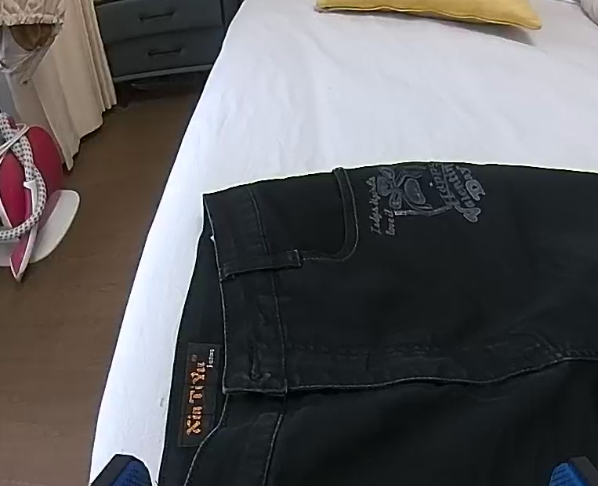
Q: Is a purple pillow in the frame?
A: No.
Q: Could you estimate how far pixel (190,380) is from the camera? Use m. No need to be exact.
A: 0.29 m.
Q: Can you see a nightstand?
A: Yes.
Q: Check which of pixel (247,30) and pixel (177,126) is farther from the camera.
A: Pixel (177,126).
